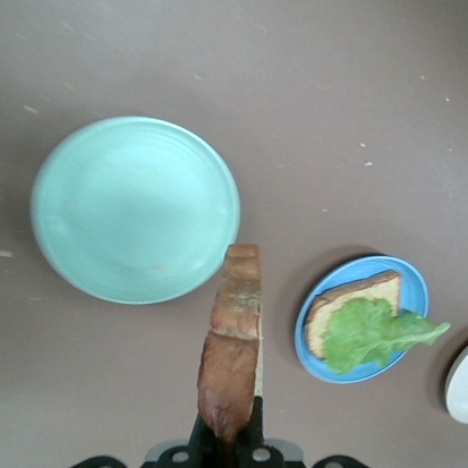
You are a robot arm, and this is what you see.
[request] hey which is further back, the lettuce at (364, 332) or the blue plate at (135, 202)
[reply] the lettuce
[request] Give your best guess for how wide the blue plate at (135, 202) is. Round it.
[reply] 8 inches
[request] Report the depth value at the slice at (384, 284). Round it.
[reply] 23 inches
